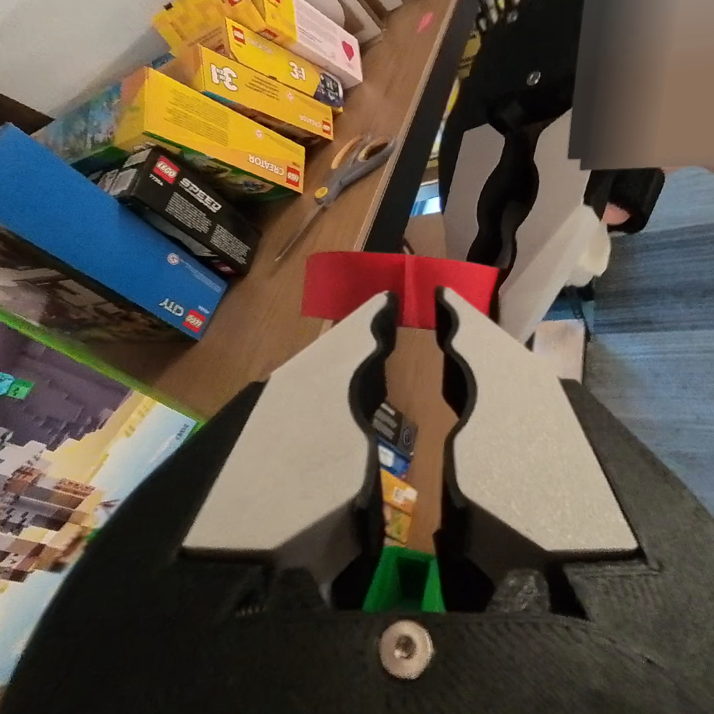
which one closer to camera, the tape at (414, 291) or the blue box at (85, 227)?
tape
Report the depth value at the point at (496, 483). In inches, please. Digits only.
2.8
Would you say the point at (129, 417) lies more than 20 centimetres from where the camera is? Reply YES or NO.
YES
